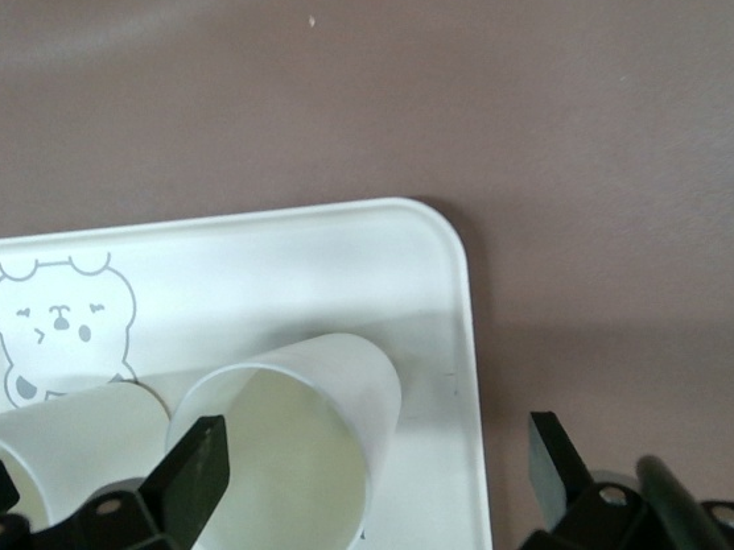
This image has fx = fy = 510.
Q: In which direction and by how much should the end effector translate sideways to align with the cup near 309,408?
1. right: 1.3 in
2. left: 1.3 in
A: 2
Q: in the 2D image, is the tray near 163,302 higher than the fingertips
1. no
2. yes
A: 2
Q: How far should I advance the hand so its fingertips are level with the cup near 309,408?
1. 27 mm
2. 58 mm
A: 2
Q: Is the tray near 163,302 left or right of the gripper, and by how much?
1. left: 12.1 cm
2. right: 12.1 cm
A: 1
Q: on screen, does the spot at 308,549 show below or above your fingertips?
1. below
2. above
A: 1
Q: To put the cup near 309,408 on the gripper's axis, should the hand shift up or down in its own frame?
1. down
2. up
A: 1
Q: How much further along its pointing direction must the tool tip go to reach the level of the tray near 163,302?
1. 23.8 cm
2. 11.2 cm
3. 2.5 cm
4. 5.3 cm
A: 2
